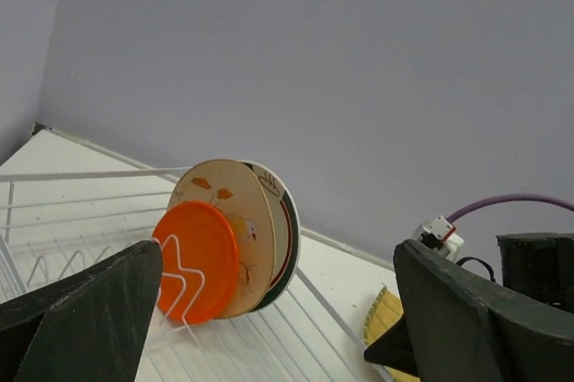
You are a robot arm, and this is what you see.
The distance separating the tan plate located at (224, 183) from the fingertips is 40 cm.
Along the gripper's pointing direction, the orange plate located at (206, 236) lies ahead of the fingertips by 21 cm.
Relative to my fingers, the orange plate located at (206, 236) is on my left.
